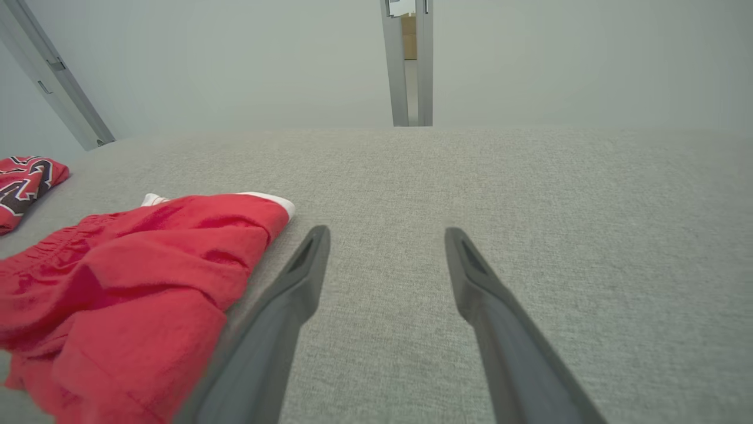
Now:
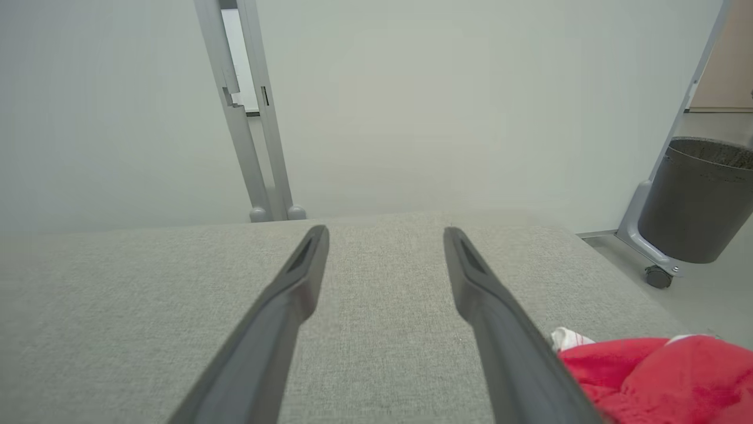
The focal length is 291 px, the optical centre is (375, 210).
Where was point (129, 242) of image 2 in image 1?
[321, 130]
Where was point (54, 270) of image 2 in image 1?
[269, 145]
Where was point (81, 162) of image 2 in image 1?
[256, 77]
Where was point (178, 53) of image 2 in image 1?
out of view
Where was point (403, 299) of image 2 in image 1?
[614, 189]
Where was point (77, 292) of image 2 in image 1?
[295, 159]
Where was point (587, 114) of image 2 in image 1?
out of view
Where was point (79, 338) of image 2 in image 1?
[310, 187]
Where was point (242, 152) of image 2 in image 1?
[391, 69]
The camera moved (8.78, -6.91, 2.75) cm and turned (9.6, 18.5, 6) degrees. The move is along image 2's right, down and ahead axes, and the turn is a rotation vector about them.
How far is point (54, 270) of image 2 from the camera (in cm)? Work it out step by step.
Match in image 1: (269, 145)
Lens distortion: too large to triangulate
Estimated depth ≈ 29.3 cm
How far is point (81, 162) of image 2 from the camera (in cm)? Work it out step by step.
Match in image 1: (256, 77)
Lens distortion: too large to triangulate
Estimated depth ≈ 58.7 cm
